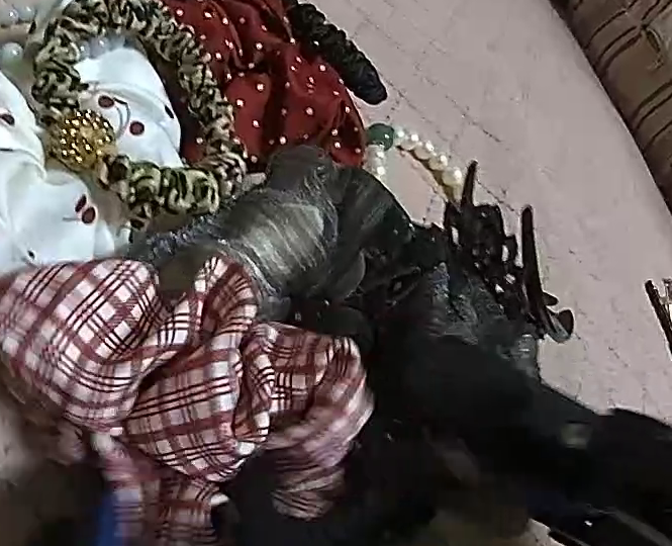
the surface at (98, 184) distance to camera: 0.12 meters
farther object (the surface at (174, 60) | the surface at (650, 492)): the surface at (174, 60)
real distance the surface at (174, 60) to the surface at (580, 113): 0.41 meters
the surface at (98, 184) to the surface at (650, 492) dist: 0.13 meters
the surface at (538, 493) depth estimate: 0.12 meters
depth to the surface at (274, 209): 0.14 meters
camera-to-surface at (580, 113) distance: 0.47 meters
